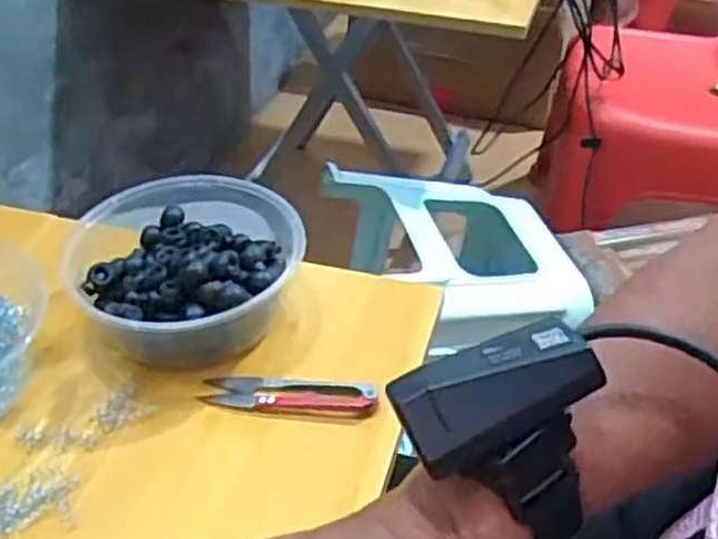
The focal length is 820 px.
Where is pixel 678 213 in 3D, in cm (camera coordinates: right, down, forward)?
(43.8, -7.7, 110.8)

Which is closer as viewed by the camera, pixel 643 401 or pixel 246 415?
pixel 643 401

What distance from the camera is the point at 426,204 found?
101.0 cm

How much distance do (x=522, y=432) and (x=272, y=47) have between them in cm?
158.3

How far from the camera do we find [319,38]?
1.20 metres

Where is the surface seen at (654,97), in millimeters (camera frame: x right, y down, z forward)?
(425, -247, 1157)

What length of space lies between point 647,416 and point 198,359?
10.69 inches

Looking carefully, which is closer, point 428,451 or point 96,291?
point 428,451

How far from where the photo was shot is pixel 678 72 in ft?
3.96

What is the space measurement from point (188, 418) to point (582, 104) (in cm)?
84.1

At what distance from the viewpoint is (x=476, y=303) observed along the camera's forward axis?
0.86m

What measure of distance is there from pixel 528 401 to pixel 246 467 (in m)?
0.21

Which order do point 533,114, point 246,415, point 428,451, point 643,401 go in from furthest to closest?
point 533,114 > point 246,415 > point 643,401 > point 428,451

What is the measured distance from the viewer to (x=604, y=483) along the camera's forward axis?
0.31 m

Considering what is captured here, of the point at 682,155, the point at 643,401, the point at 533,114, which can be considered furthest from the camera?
the point at 533,114

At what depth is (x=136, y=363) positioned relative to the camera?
0.48 metres

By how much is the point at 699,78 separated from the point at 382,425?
0.97 meters

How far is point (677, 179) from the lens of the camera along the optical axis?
3.617 feet

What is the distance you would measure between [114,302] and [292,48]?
4.460 ft

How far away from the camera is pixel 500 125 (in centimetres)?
160.5

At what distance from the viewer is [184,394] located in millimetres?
474

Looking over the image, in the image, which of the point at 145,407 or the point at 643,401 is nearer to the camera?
the point at 643,401

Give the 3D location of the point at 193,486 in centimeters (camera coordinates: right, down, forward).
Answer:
(-8.7, 11.3, 43.5)
